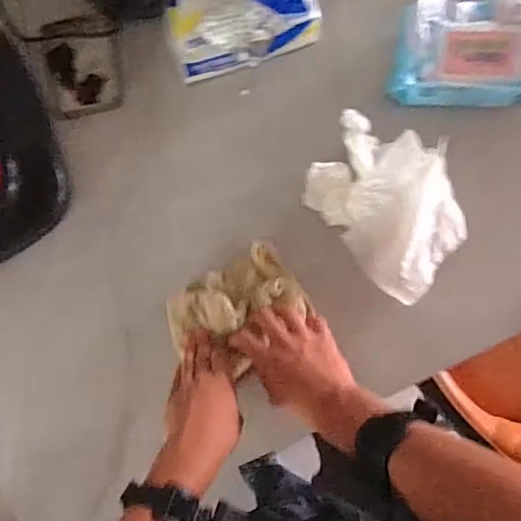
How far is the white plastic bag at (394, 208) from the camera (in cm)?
59.7
